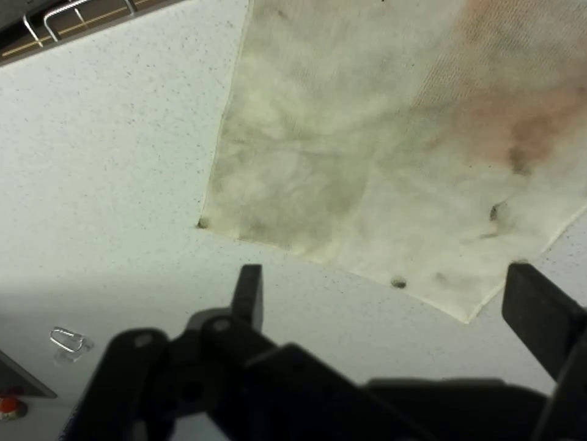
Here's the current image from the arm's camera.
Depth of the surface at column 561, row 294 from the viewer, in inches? Estimated at 5.2 in.
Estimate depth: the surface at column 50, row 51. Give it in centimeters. 35.5 cm.
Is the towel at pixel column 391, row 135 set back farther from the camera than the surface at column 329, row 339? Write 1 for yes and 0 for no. 0
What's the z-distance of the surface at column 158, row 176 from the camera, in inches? It's about 16.5 in away.
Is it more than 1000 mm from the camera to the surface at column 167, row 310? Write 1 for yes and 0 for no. 0
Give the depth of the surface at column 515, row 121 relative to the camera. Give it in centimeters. About 31.0 cm.
